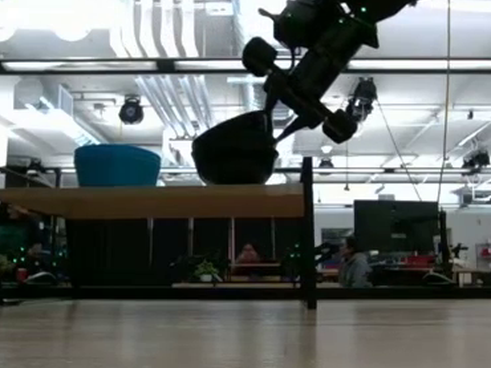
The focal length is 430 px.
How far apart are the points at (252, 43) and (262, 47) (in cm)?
1.3
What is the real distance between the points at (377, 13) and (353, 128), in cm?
16.6
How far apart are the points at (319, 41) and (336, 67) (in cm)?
4.4
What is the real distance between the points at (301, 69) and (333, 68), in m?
0.046
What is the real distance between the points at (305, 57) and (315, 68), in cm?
2.4
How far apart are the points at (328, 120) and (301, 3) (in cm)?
19.0
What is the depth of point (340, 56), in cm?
59.5
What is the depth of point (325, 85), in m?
0.601
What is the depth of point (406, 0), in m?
0.583
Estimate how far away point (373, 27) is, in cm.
58.6
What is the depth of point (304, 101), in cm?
61.2
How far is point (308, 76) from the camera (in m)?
0.587
